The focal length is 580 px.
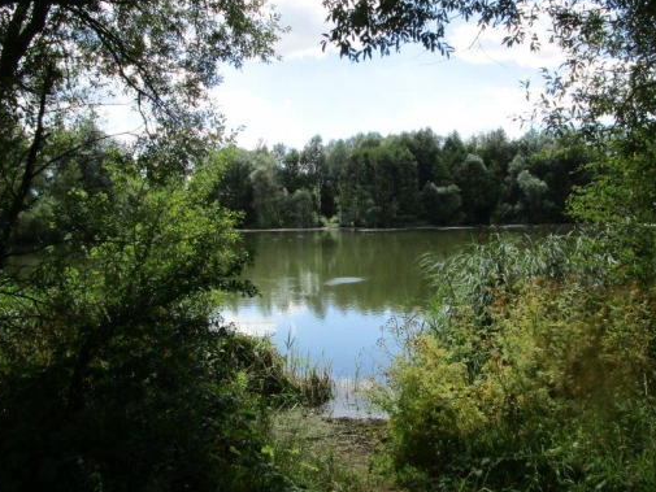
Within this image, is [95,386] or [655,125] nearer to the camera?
[95,386]

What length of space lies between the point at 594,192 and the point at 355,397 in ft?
12.8

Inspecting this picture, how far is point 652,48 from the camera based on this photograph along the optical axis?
3.56 m

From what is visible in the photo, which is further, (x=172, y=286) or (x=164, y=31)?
(x=164, y=31)

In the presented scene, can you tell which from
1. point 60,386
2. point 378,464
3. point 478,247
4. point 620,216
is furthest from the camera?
point 478,247

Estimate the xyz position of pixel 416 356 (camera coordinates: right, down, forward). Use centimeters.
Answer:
(72, 90, 474)

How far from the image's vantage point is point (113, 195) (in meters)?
5.80

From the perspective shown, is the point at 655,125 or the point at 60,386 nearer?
the point at 60,386

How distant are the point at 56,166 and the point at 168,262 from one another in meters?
1.13

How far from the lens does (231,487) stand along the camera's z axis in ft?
9.18

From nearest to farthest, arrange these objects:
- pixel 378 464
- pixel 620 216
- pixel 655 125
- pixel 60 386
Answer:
pixel 60 386 → pixel 655 125 → pixel 378 464 → pixel 620 216

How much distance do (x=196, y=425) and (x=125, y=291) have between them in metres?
1.24

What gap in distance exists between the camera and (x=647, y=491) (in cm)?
264

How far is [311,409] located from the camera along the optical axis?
6.72 meters

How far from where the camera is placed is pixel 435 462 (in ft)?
13.2

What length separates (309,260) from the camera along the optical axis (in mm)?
24671

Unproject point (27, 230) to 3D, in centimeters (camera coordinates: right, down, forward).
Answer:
(-205, -11, 406)

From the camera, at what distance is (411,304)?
36.4ft

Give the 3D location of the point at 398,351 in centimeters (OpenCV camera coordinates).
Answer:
(99, 148, 817)

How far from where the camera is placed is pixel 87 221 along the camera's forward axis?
3.88 meters

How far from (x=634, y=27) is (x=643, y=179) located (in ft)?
4.84

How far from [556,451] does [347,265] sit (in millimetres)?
19212

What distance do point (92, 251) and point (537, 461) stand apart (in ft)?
11.0
